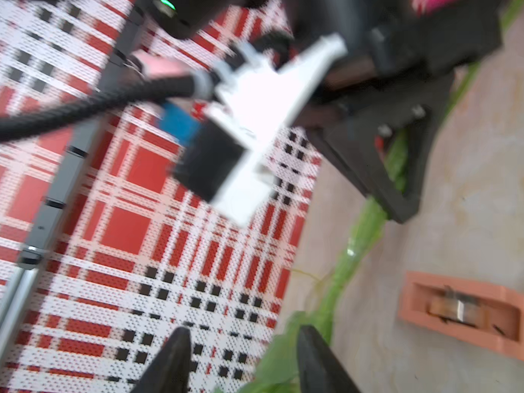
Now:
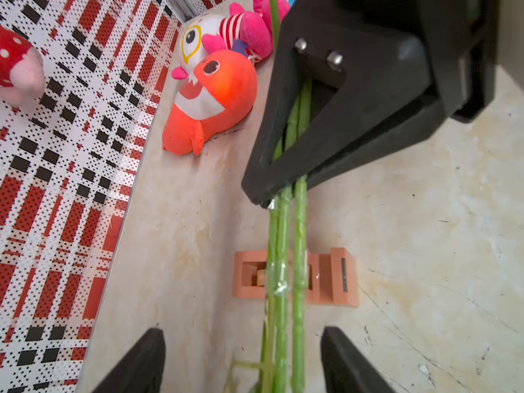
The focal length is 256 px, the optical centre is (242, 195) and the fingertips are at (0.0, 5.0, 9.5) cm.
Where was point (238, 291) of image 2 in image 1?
[406, 314]
